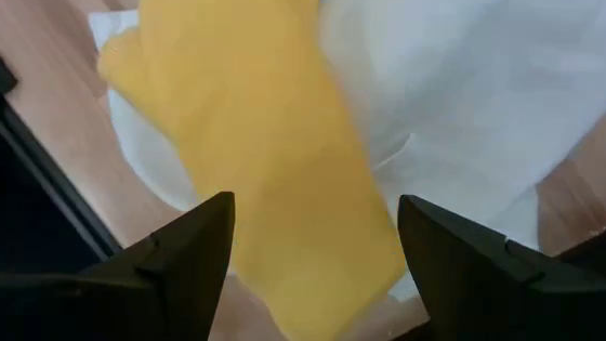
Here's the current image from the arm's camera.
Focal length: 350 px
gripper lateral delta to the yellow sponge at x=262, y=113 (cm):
left by 2
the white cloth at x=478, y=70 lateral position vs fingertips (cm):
right by 6
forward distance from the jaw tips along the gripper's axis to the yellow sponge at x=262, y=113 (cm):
4
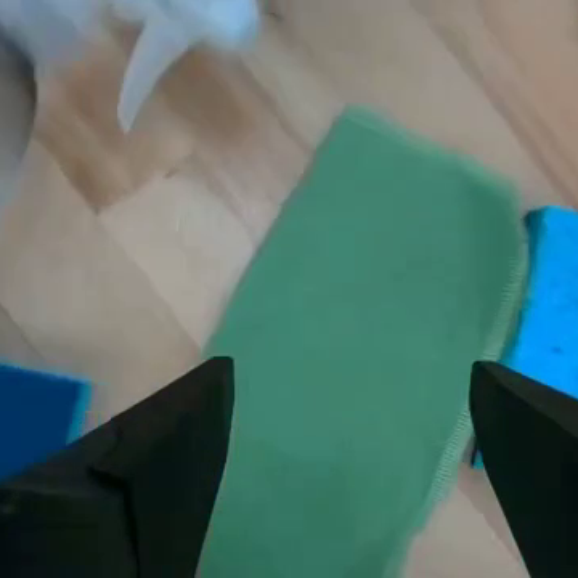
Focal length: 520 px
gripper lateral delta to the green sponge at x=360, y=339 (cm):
right by 1
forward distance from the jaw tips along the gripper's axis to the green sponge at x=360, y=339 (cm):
8
